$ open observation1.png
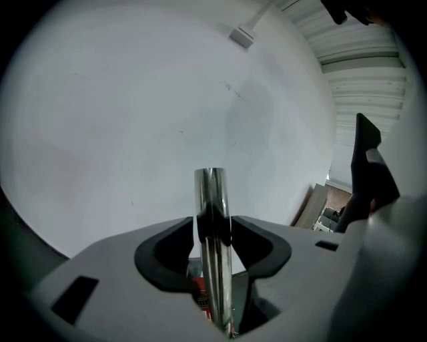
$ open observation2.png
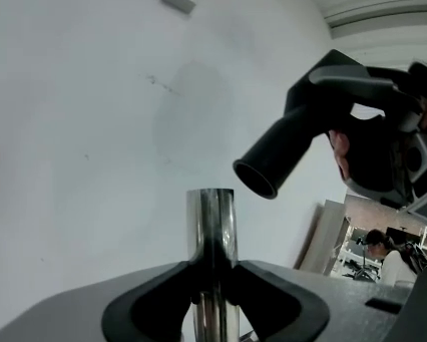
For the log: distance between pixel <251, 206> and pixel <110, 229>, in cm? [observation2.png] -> Roughly 40.8 cm.
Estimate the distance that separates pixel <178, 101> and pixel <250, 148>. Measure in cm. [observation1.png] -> Approximately 26.7 cm.
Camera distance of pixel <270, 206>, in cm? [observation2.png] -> Pixel <270, 206> sits about 54.4 cm away.
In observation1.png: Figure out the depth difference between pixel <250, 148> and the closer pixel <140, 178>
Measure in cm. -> That's about 10.6 cm.
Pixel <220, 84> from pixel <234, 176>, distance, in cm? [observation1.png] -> Estimated: 29.7 cm.
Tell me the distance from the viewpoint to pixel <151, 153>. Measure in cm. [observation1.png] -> Maybe 22.9 cm.
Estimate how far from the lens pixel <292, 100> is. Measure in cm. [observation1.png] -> Its depth is about 37.6 cm.
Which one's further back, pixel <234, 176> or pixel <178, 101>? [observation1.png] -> Pixel <234, 176> is farther.
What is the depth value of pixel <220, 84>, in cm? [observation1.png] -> Roughly 24.4 cm from the viewpoint.
